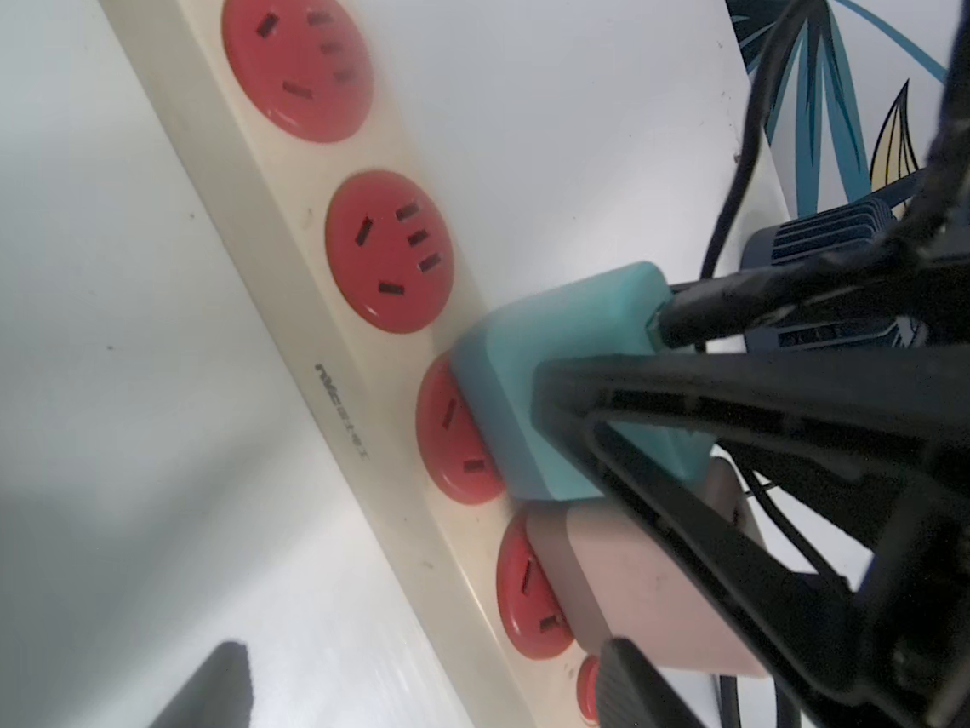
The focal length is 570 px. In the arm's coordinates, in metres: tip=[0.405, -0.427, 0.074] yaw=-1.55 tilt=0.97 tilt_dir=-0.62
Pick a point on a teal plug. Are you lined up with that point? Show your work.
Teal plug: pixel (578, 308)
Where the gripper would land if lowered straight down: (275, 615)
Gap right in the image ≈ 0.029 m
Gap up in the image ≈ 0.060 m
Image right, in the arm's axes = (cos(yaw), sin(yaw)) = (cos(-1.55), sin(-1.55)) = (0.021, -1.000)
Image up, in the arm's axes = (-sin(yaw), cos(yaw)) = (1.000, 0.021)
Move = gap right × image right + gap up × image up = 0.029 × (0.021, -1.000) + 0.060 × (1.000, 0.021) = (0.061, -0.028) m
Goal = tip + move = (0.405, -0.427) + (0.061, -0.028) = (0.466, -0.455) m
Length of the move = √(0.061² + (-0.028)²) = 0.067 m
Lined up (within 0.02 m)? 0.067 ≥ 0.02, so no
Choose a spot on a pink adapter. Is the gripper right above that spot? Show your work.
Pink adapter: pixel (641, 589)
Where the gripper would land if lowered straight down: (275, 615)
Gap right in the image ≈ 0.055 m
Gap up in the image ≈ 0.007 m
Image right, in the arm's axes = (cos(yaw), sin(yaw)) = (cos(-1.55), sin(-1.55)) = (0.021, -1.000)
Image up, in the arm's axes = (-sin(yaw), cos(yaw)) = (1.000, 0.021)
Move = gap right × image right + gap up × image up = 0.055 × (0.021, -1.000) + 0.007 × (1.000, 0.021) = (0.008, -0.055) m
Goal = tip + move = (0.405, -0.427) + (0.008, -0.055) = (0.413, -0.482) m
Length of the move = √(0.008² + (-0.055)²) = 0.056 m
Lined up (within 0.02 m)? 0.056 ≥ 0.02, so no
